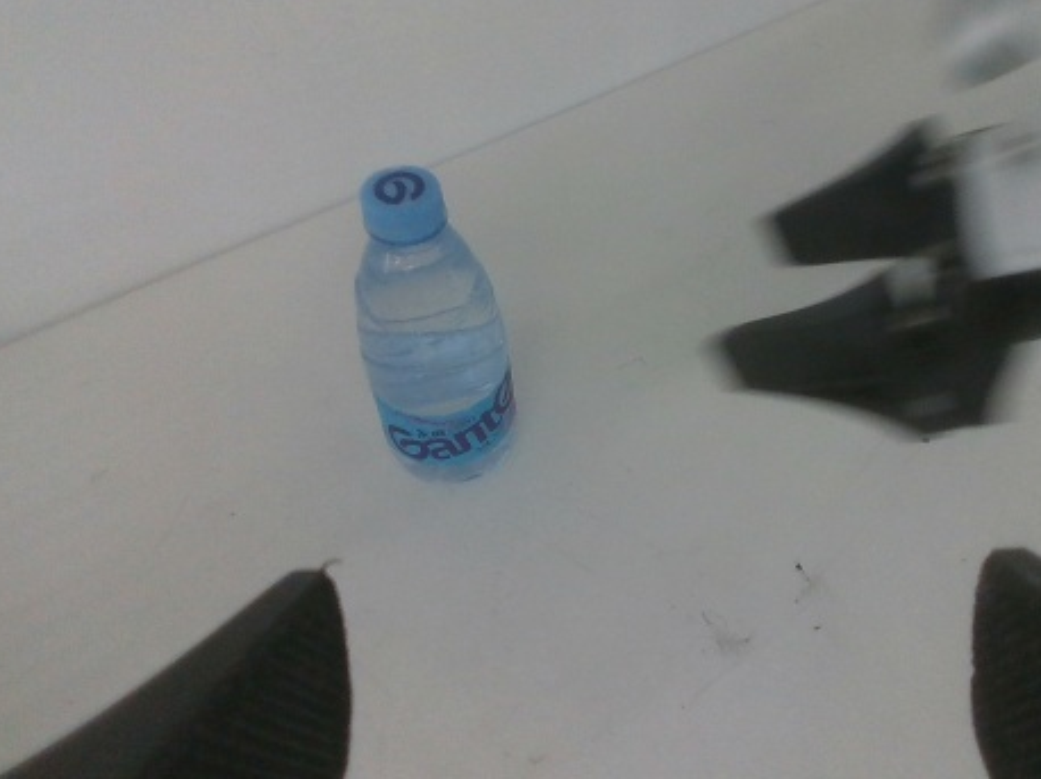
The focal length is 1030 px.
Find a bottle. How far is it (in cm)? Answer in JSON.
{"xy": [428, 316], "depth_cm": 42.7}
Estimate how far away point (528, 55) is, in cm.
66.1
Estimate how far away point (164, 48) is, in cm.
52.0
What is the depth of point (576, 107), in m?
0.71
